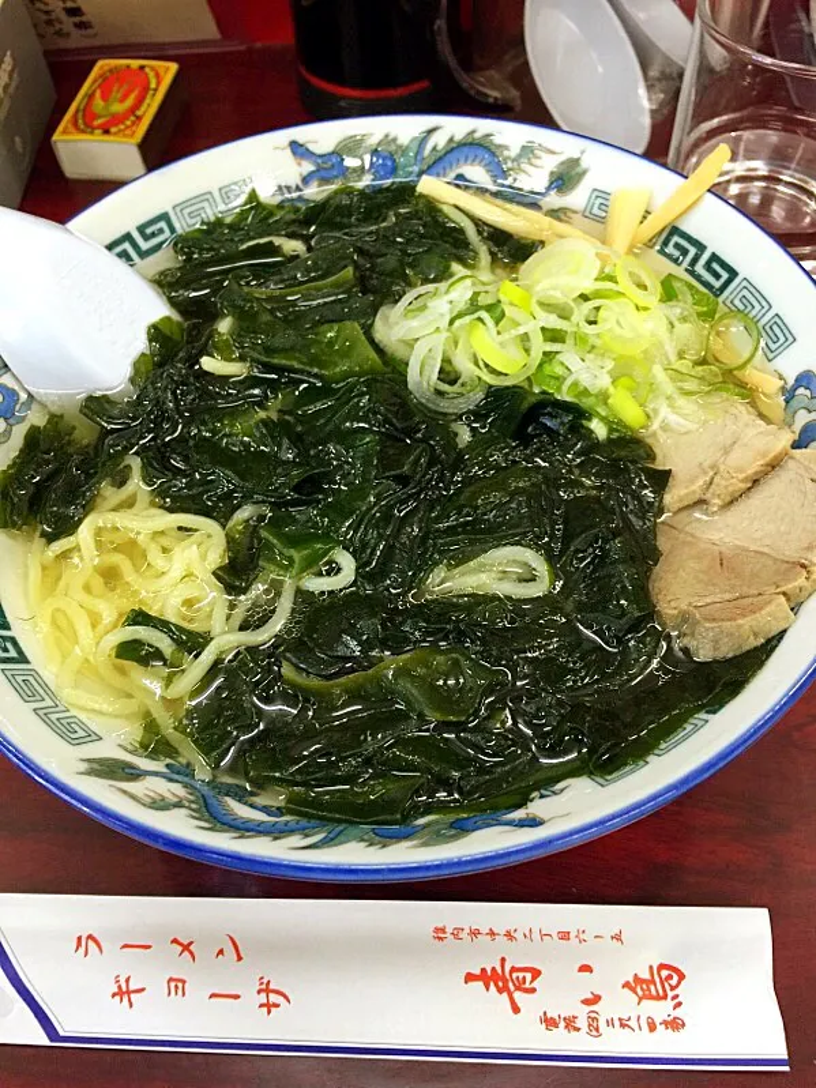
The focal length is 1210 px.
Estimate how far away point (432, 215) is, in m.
0.392
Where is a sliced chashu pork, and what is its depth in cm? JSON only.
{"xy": [719, 458], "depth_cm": 33.3}
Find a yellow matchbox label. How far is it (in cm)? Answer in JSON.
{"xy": [117, 101], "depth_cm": 45.5}
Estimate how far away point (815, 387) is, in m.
0.333
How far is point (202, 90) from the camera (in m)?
0.491
